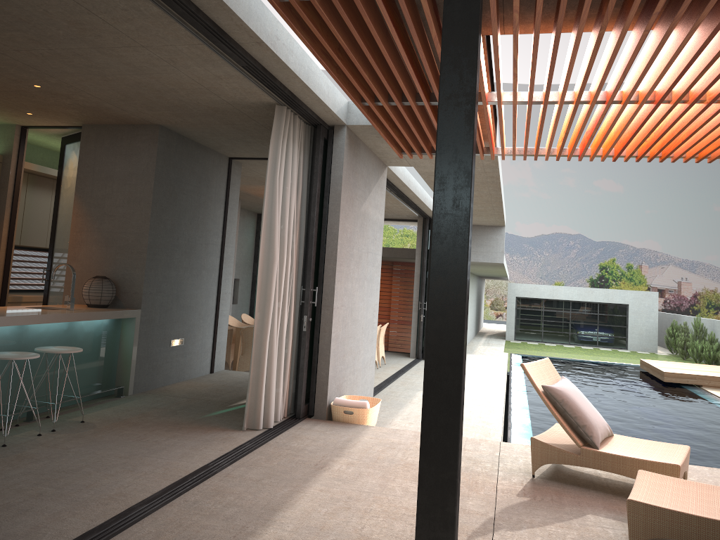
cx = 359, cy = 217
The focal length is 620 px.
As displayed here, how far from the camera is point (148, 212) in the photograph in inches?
269

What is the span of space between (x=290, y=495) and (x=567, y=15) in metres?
3.37

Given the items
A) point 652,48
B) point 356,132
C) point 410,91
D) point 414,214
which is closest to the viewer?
point 652,48

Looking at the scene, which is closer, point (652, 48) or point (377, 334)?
point (652, 48)

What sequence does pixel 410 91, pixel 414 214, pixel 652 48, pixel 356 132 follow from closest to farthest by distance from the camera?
pixel 652 48 → pixel 410 91 → pixel 356 132 → pixel 414 214

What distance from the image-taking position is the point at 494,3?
3.05 metres

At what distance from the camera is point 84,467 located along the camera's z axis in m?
4.16

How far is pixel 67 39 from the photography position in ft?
14.7

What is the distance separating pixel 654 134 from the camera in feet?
18.2

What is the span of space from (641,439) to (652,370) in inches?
394

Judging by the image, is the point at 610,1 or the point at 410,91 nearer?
the point at 610,1

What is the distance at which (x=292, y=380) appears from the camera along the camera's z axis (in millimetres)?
6150

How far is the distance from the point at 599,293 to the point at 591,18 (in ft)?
92.1

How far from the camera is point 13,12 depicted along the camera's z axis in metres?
4.05

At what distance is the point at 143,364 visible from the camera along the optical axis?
6796 millimetres

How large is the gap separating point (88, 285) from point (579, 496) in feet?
16.6

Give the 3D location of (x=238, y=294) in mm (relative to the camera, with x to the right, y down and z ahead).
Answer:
(-3008, 1901, 15319)

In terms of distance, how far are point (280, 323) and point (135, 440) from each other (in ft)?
5.24

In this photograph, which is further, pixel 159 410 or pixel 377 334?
pixel 377 334

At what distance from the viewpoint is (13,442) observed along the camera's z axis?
4.62 metres

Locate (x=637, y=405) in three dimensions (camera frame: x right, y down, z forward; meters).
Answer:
(4.45, 3.01, 9.97)

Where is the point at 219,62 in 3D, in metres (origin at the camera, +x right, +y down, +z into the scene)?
(-1.08, -1.19, 4.76)

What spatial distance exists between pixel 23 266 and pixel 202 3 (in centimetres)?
662
